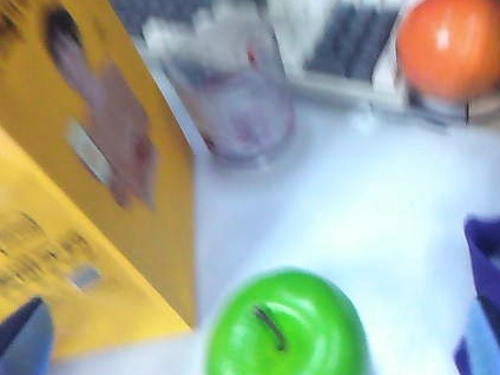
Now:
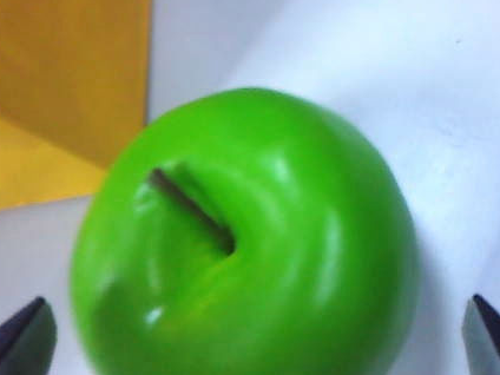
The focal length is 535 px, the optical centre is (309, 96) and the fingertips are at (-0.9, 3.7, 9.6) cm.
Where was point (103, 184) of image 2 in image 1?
[214, 320]
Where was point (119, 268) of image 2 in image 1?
[234, 358]
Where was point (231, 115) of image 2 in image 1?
[283, 282]
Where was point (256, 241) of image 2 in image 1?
[300, 341]
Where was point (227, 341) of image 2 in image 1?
out of view
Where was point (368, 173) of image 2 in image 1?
[347, 309]
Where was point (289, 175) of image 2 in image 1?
[313, 309]
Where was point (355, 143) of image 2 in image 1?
[340, 295]
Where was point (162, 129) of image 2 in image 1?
[247, 289]
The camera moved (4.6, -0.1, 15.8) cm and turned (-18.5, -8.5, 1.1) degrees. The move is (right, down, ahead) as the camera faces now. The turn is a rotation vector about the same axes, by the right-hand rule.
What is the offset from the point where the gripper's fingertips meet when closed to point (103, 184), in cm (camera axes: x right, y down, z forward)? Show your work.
In image 1: (214, 320)
Lens distortion: small
Without the rotation = (214, 320) rotated by (18.5, 8.5, -1.1) degrees = (301, 134)
Parallax in x = 301 - 103 = 198 px
Pixels from centre = 301 - 309 = -8 px
Depth = (focal length × move right - pixels from centre × move ahead) / parallax = (535 × 4.6 - (-8) × 15.8) / 198 = (2461 - (-126.4)) / 198 = 2587.4 / 198 = 13.1 cm
Right of the camera = (x - centre x) × depth / focal length = (103 - 309) × 13.1 / 535 = -5.0 cm
Down from the camera = (y - centre y) × depth / focal length = (184 - 96) × 13.1 / 535 = 2.2 cm
From the fingertips = (right, down, depth) - fingertips = (-5.0, 2.2, 13.1) - (-0.9, 3.7, 9.6) = (-4.1, -1.5, 3.5) cm
If I closed now, would that point be between the fingertips? no
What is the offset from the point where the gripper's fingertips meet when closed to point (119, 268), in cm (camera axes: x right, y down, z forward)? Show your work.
In image 1: (234, 358)
Lens distortion: small
Without the rotation = (234, 358) rotated by (18.5, 8.5, -1.1) degrees = (321, 166)
Parallax in x = 321 - 119 = 202 px
Pixels from centre = 321 - 309 = 12 px
Depth = (focal length × move right - pixels from centre × move ahead) / parallax = (535 × 4.6 - 12 × 15.8) / 202 = (2461 - 189.6) / 202 = 2271.4 / 202 = 11.2 cm
Right of the camera = (x - centre x) × depth / focal length = (119 - 309) × 11.2 / 535 = -4.0 cm
Down from the camera = (y - centre y) × depth / focal length = (268 - 96) × 11.2 / 535 = 3.6 cm
From the fingertips = (right, down, depth) - fingertips = (-4.0, 3.6, 11.2) - (-0.9, 3.7, 9.6) = (-3.1, -0.1, 1.6) cm
If I closed now, would that point be between the fingertips? maybe
